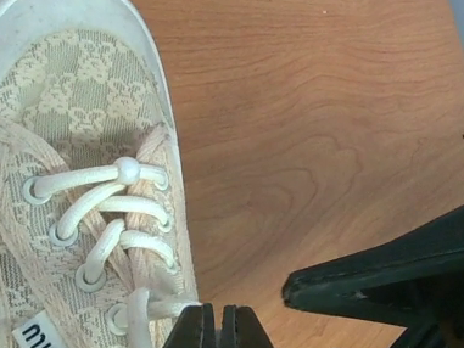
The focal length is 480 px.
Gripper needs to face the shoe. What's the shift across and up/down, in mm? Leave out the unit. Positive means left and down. +57, -4
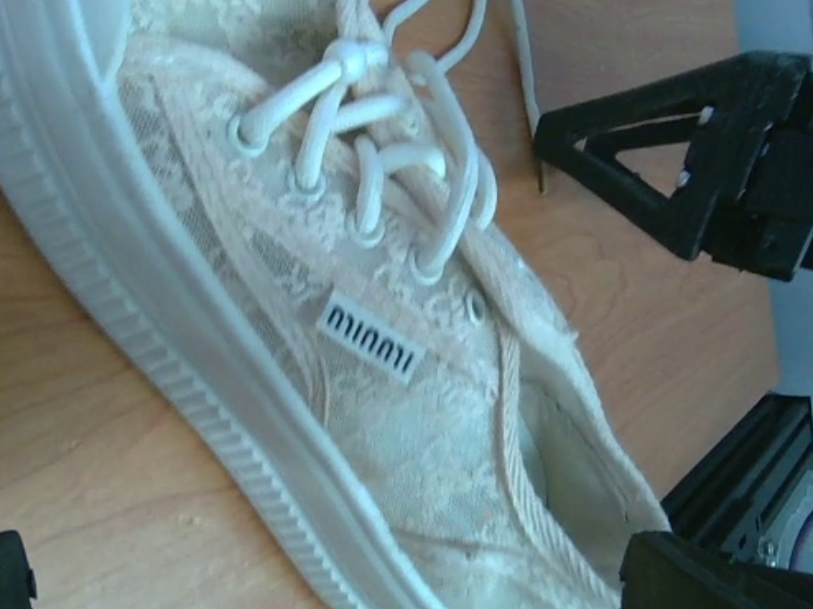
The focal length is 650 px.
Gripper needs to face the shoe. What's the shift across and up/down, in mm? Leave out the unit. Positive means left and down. +14, -43
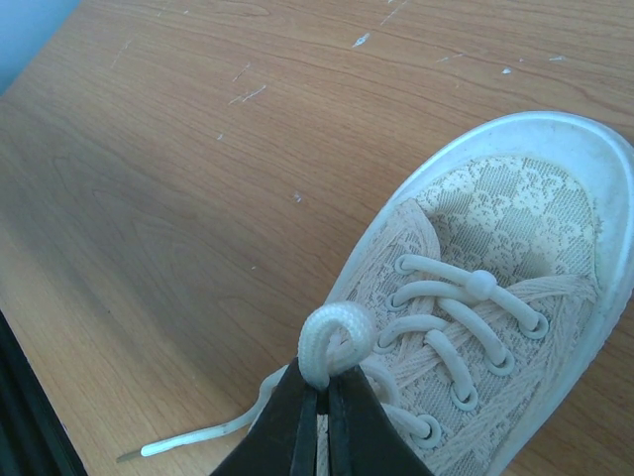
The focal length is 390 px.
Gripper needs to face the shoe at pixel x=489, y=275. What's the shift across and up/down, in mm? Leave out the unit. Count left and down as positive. -54, -6
